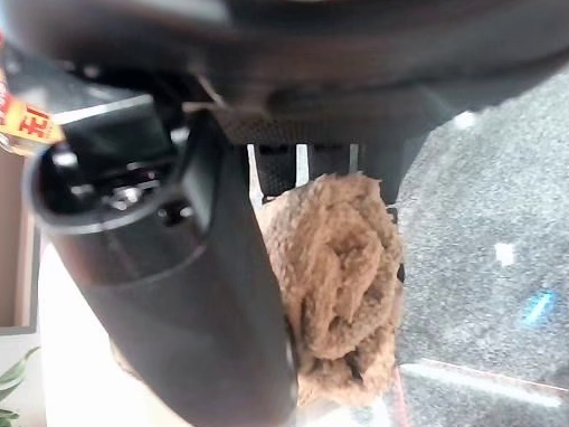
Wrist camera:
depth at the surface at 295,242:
3.5 inches
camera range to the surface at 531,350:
18.5 inches
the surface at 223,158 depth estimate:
2.7 inches
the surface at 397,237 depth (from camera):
3.6 inches
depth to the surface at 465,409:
20.4 inches
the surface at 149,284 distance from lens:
2.4 inches
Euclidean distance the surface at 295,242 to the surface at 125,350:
1.8 inches
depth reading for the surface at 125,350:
2.9 inches
